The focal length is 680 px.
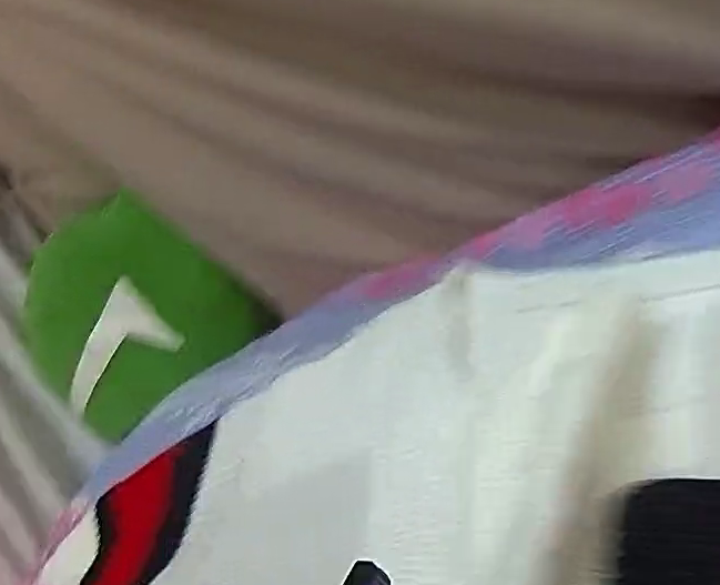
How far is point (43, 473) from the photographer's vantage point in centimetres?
79.1

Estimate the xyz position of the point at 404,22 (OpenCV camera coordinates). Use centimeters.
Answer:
(1.5, -13.2, 32.3)

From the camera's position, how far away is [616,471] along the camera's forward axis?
189 millimetres

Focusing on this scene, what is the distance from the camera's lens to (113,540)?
0.49 m

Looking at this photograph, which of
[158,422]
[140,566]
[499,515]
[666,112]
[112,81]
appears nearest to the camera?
[499,515]

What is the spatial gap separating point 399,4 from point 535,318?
0.17 meters

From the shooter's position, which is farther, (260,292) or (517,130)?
(260,292)

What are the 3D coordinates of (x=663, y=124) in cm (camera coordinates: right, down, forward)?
(14.7, -8.9, 31.8)

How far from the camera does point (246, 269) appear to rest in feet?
2.03

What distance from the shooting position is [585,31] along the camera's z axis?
27.1cm

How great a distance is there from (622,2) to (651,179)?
103 millimetres

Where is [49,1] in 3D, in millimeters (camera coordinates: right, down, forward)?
(-239, -213, 437)

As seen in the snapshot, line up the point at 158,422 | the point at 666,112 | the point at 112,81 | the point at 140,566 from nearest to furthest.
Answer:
the point at 666,112 → the point at 140,566 → the point at 112,81 → the point at 158,422

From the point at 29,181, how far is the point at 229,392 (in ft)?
1.45

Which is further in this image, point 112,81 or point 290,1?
point 112,81

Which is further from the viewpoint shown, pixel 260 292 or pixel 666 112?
pixel 260 292

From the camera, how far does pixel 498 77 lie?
13.47 inches

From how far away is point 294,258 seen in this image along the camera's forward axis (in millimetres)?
570

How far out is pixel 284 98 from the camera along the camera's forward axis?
16.54 inches

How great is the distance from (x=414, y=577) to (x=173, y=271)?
481mm

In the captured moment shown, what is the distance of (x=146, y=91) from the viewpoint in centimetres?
48.1

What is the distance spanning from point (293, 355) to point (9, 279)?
1.799ft

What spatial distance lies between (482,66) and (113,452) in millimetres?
540
